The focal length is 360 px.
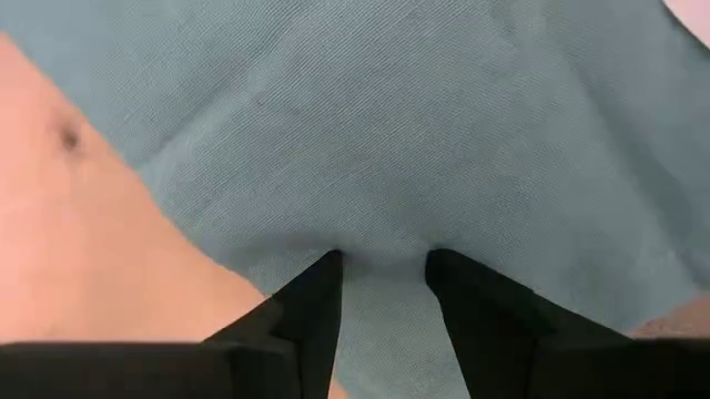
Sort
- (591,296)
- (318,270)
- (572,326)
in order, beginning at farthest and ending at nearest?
1. (591,296)
2. (318,270)
3. (572,326)

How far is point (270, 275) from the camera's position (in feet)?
0.369

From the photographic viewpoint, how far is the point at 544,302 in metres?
0.070

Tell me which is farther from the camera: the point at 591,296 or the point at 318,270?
the point at 591,296

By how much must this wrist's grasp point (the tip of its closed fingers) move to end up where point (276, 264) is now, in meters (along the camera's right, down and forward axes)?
(-0.035, 0.000, 0.002)

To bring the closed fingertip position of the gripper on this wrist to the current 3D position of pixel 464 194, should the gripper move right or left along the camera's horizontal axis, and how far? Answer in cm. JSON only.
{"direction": "right", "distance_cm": 2.0}

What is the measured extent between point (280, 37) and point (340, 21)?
1.6 centimetres

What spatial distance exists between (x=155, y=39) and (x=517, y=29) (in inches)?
3.69

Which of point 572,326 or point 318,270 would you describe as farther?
point 318,270

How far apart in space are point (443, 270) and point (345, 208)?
0.032 metres

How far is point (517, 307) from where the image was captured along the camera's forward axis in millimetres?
67

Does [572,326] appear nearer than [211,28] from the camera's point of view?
Yes

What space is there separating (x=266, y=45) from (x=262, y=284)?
0.229 ft

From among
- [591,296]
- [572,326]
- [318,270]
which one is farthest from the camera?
[591,296]

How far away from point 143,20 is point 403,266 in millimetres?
98

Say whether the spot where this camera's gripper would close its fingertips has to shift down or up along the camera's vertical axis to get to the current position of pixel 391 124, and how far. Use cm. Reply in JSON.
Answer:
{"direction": "up", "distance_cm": 4.0}

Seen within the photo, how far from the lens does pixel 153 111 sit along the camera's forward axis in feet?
0.326

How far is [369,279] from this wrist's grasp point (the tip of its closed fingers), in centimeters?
0.8

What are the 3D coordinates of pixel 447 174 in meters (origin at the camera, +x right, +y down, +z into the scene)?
(0.025, -0.008, 0.100)

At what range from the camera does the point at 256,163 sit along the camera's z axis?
10.1cm

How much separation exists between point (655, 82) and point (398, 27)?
0.221ft

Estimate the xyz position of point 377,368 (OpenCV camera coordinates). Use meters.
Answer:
(0.007, 0.055, 0.120)

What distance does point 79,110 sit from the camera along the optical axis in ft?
0.329

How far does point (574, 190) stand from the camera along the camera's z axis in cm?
9.9

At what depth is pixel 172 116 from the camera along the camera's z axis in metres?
0.100

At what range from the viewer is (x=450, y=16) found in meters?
0.089

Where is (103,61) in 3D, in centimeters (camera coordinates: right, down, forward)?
(-6.9, -3.8, 9.6)
